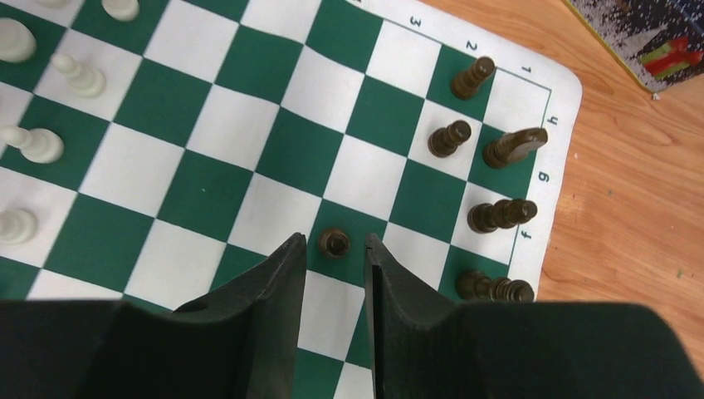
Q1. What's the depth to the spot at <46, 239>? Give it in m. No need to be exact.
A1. roughly 0.16 meters

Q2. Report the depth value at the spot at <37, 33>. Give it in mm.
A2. roughly 174 millimeters

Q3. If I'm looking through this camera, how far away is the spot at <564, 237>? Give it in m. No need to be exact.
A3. roughly 0.21 meters

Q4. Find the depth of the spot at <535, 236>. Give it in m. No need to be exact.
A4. roughly 0.20 meters

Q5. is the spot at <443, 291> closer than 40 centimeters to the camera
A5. yes

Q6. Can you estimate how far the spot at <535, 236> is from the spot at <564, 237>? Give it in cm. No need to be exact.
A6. roughly 2 centimeters

